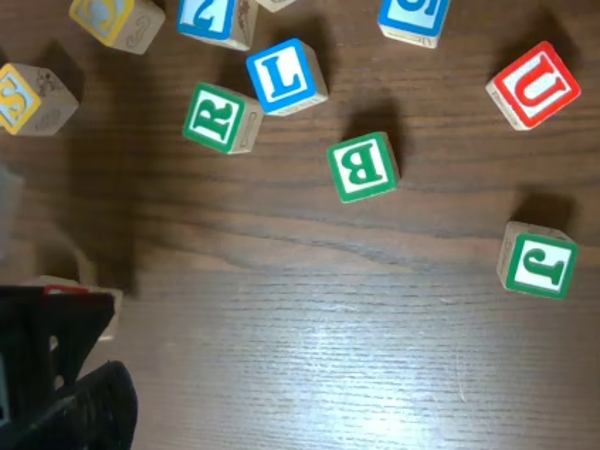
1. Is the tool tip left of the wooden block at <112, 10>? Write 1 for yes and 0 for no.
0
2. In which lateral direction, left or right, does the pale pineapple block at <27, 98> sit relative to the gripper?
Left.
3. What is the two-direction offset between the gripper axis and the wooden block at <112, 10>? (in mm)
127 millimetres left / 71 millimetres up.
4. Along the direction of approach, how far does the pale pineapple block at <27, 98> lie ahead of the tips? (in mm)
189 millimetres.
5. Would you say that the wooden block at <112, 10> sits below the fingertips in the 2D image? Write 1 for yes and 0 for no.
0.
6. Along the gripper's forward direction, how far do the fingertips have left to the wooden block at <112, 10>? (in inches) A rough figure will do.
8 inches.
